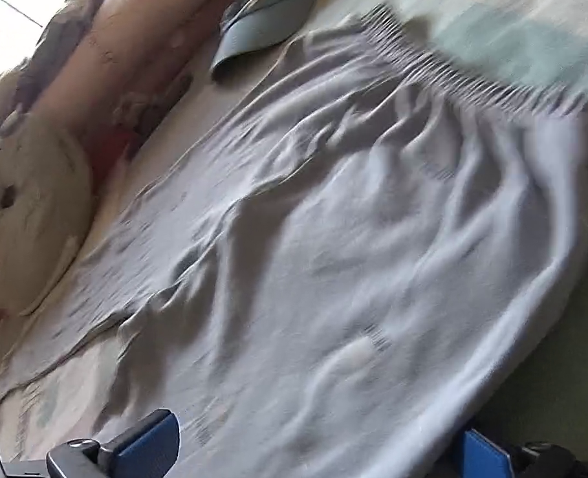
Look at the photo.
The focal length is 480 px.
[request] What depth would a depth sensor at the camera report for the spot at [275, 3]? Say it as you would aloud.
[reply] Fifty-three centimetres.
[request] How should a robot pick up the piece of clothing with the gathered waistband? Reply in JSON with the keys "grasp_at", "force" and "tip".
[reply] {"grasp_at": "the gathered waistband", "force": "gentle but firm", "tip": "lift slowly so the fabric doesn't snag or bunch up"}
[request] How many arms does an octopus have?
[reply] Eight
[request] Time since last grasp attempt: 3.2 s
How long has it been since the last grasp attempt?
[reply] 3.2 s
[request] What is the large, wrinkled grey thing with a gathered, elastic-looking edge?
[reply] A piece of clothing, likely pants
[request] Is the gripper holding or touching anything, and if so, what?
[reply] Possibly touching the grey fabric, but not clearly gripping it
